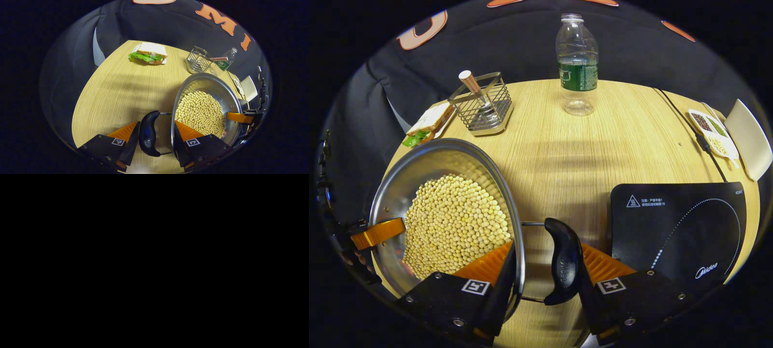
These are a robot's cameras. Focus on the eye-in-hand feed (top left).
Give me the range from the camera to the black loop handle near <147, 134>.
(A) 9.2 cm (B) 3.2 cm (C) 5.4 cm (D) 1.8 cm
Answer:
A
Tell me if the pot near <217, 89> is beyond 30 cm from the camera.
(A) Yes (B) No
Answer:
B
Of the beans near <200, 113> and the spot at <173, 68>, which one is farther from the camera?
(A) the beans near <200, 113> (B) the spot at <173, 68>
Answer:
B
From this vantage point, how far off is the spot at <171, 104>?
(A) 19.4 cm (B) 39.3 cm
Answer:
A
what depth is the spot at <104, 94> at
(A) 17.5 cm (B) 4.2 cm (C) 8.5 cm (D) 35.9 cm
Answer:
A
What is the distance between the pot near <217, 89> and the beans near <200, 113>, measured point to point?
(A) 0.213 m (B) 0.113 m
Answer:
B
